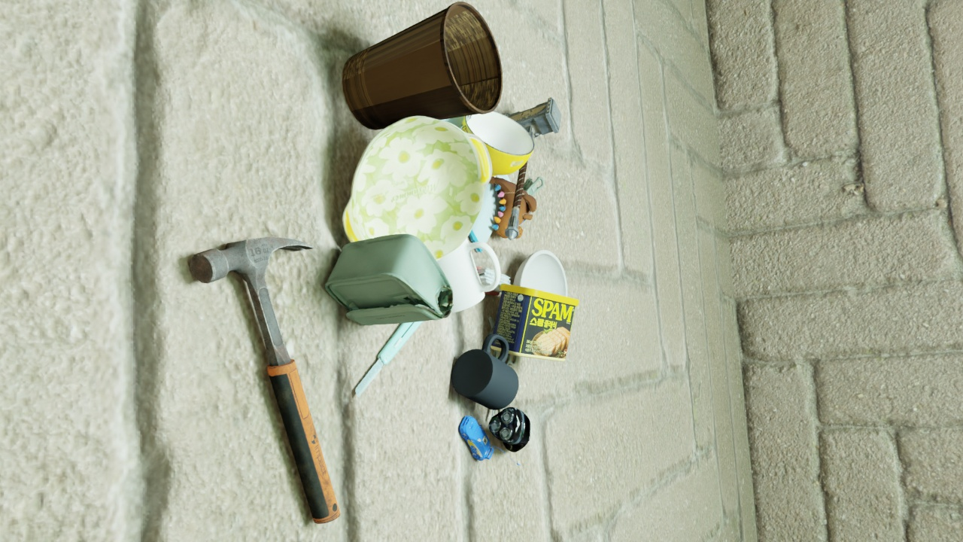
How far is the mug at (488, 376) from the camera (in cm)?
101.9
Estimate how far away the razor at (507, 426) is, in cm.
105.8
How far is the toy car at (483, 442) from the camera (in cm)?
101.7
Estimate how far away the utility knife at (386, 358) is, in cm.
88.2
